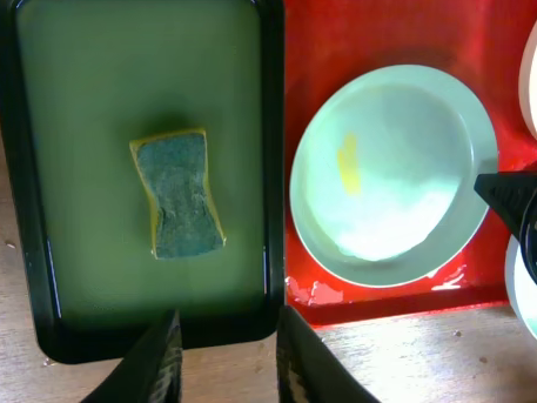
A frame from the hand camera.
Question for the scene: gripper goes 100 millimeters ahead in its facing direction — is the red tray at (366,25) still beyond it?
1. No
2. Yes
2. Yes
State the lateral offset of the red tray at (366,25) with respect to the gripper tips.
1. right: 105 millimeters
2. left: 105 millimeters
1. right: 105 millimeters
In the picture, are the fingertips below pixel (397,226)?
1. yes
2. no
1. yes
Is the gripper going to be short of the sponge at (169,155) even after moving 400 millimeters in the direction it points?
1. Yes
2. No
2. No
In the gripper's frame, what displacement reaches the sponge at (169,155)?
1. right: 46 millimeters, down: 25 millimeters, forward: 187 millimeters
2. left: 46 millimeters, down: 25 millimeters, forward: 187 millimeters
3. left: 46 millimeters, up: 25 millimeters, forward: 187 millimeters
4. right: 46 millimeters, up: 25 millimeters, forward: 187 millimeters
2. left: 46 millimeters, down: 25 millimeters, forward: 187 millimeters
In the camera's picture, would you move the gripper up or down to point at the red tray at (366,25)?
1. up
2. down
1. up
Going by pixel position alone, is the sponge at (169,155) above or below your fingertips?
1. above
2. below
1. above
